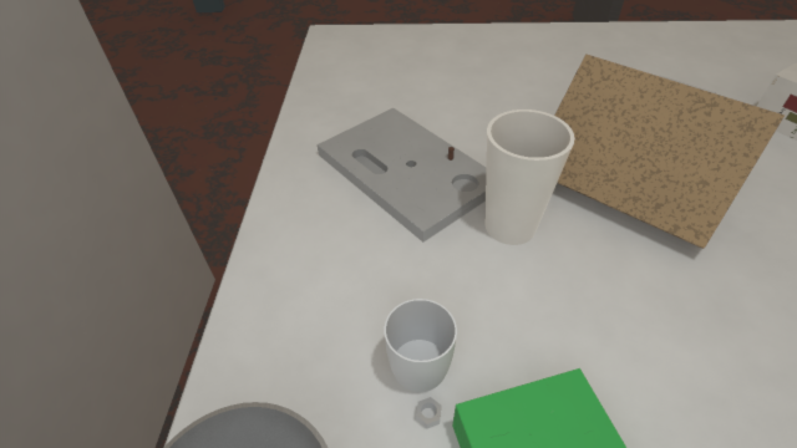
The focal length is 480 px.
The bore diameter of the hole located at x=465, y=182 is 2.6 centimeters.
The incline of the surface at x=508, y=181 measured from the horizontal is 84°.
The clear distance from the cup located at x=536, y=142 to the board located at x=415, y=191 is 1.4 centimeters.
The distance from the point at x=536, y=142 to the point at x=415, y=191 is 11.9 centimeters.
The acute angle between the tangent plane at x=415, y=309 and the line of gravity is 1°.
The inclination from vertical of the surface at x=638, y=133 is 42°.
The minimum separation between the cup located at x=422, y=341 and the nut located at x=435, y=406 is 0.7 centimeters.
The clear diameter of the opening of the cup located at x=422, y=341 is 4.5 centimeters.
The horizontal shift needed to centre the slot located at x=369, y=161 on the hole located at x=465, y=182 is 10.0 centimeters.
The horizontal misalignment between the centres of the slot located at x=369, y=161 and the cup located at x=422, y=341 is 22.3 centimeters.
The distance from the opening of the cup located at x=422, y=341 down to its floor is 4.7 centimeters.
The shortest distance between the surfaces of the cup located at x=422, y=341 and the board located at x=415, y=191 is 9.7 centimeters.
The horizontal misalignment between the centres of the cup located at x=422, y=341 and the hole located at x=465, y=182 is 18.9 centimeters.
